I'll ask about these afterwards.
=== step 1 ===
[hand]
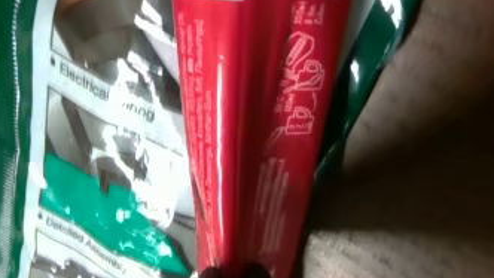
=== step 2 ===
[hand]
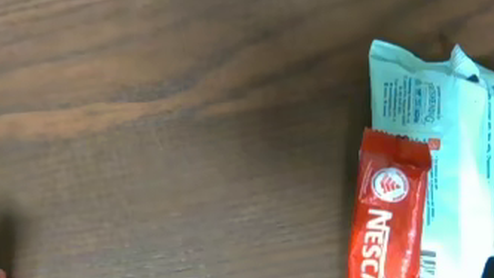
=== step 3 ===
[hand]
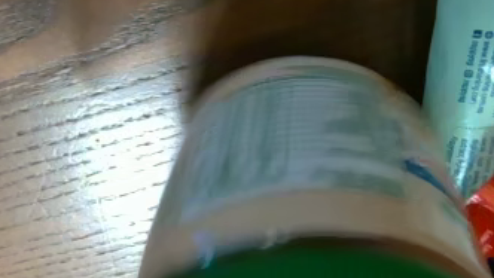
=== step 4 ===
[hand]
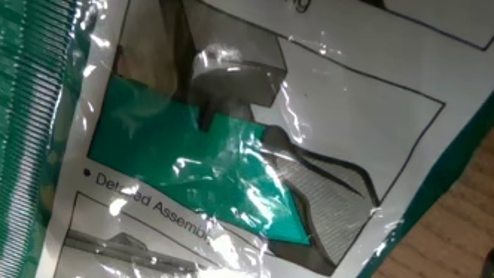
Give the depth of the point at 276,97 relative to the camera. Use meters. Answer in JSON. {"value_m": 0.078}
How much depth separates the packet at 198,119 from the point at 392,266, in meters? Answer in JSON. {"value_m": 0.021}
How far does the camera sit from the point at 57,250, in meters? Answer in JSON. {"value_m": 0.103}
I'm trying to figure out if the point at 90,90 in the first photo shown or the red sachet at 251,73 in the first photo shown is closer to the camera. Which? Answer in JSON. {"value": "red sachet at 251,73 in the first photo shown"}
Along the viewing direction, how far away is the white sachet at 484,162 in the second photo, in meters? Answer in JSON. {"value_m": 0.213}
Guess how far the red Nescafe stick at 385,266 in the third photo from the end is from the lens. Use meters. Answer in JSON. {"value_m": 0.203}
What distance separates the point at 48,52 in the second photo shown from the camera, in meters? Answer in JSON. {"value_m": 0.268}
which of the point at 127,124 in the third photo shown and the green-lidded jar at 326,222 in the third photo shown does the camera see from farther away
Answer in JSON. {"value": "point at 127,124 in the third photo shown"}
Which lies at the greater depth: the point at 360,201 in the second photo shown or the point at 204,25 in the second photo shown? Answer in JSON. {"value": "point at 204,25 in the second photo shown"}
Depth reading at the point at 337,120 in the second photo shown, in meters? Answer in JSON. {"value_m": 0.247}
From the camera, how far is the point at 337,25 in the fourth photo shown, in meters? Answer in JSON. {"value_m": 0.072}
